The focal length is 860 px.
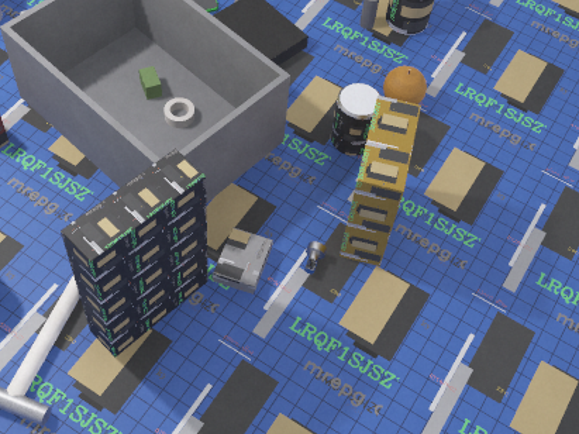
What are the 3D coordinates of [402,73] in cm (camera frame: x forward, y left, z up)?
(146.8, -19.4, 24.6)

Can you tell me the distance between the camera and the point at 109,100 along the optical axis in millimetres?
1477

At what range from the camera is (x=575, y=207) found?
4.685ft

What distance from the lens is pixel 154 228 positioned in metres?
1.061

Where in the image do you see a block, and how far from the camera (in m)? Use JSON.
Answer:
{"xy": [150, 82], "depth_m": 1.462}

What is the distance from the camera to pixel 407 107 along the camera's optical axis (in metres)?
1.241

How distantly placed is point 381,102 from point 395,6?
0.395 m

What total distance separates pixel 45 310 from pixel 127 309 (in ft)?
0.586

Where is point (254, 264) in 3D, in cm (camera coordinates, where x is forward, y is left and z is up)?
(130.1, 5.3, -7.1)

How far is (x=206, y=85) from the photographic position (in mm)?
1510

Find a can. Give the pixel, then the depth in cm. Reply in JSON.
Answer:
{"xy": [352, 119], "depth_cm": 136.6}

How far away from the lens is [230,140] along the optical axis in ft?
4.272

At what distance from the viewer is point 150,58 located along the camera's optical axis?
5.032 ft

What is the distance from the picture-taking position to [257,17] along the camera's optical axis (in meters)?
1.566
